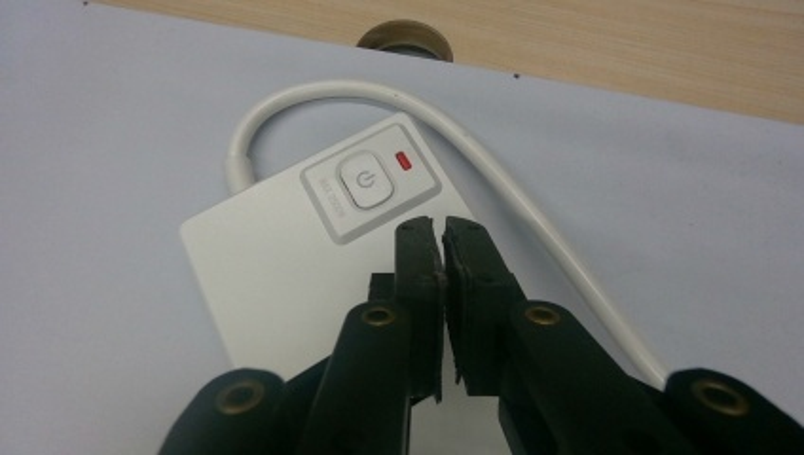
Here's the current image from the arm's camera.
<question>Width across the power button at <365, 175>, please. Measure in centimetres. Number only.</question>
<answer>1.3</answer>
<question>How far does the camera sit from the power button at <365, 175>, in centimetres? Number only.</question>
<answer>13.1</answer>
